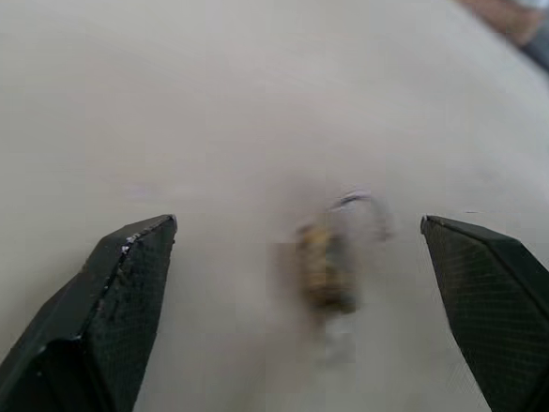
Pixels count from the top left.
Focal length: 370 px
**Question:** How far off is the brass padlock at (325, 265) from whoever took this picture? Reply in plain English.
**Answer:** The depth is 4.5 inches.

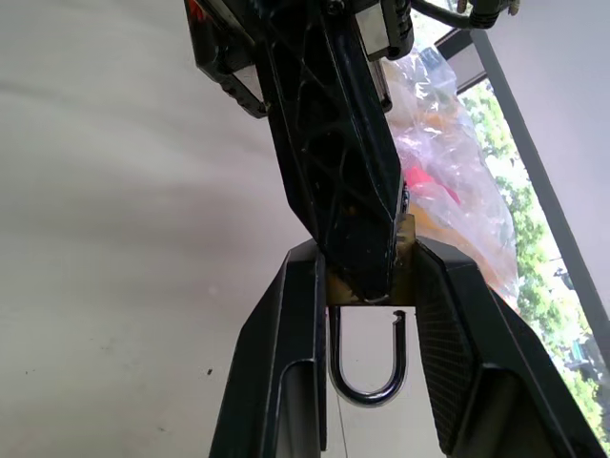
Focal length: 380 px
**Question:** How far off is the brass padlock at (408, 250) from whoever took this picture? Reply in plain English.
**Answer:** The depth is 3.5 inches.

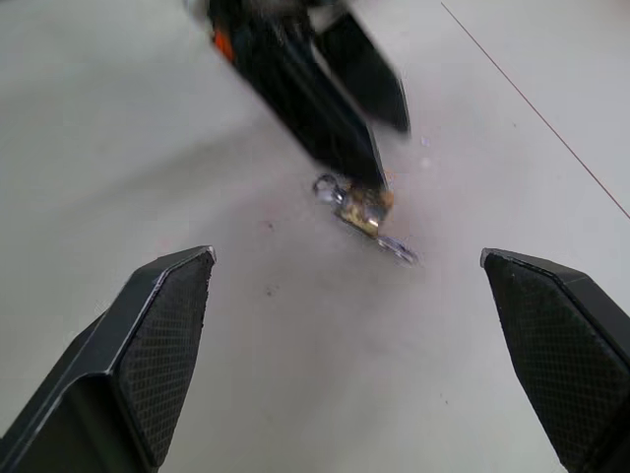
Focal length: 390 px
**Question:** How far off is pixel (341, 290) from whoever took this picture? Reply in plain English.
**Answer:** The depth is 7.0 inches.

